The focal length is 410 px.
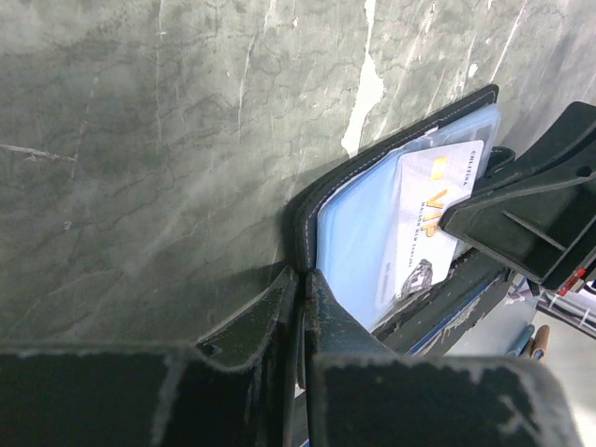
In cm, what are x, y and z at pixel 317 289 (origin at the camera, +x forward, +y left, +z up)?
(11.7, -0.6, -1.9)

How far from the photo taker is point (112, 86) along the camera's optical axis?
87mm

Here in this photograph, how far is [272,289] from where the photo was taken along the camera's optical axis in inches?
4.65

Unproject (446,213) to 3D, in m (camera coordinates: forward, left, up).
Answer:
(0.208, -0.078, 0.005)

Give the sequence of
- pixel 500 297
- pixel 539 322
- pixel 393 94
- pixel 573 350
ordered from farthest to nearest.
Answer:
pixel 573 350 > pixel 539 322 > pixel 500 297 > pixel 393 94

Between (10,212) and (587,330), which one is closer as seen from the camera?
(10,212)

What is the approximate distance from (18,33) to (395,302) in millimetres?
200

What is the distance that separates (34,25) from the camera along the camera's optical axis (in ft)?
0.244

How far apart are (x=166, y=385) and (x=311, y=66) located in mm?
109

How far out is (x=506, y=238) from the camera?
218 millimetres

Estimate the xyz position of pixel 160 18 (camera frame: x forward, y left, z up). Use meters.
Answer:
(0.088, 0.029, 0.044)

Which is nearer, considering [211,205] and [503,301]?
[211,205]

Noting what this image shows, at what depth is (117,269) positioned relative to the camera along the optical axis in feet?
0.348

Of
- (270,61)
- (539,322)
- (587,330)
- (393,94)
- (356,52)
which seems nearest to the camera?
(270,61)

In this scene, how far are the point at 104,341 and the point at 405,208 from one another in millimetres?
132

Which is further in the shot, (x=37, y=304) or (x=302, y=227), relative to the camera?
(x=302, y=227)

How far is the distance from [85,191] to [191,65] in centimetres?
3.8

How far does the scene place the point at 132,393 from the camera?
0.032 meters

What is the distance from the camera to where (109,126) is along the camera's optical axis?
90 mm

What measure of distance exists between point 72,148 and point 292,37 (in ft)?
0.209

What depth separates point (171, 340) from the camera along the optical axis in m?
0.129

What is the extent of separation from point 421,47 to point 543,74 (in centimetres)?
16.0

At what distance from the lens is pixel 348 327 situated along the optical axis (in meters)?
0.089
